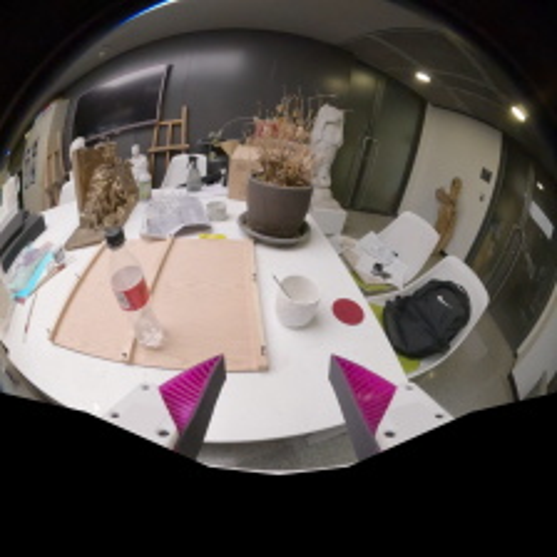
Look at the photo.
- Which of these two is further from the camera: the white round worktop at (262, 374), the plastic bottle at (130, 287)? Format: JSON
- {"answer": "white round worktop"}
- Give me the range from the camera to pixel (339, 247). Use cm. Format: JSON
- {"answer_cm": 135.6}
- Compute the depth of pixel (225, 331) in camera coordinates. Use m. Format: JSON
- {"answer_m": 0.431}
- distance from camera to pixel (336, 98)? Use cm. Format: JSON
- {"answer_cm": 215.2}
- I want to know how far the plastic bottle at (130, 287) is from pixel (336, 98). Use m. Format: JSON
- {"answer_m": 3.311}
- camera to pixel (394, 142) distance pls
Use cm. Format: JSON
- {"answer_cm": 273.7}
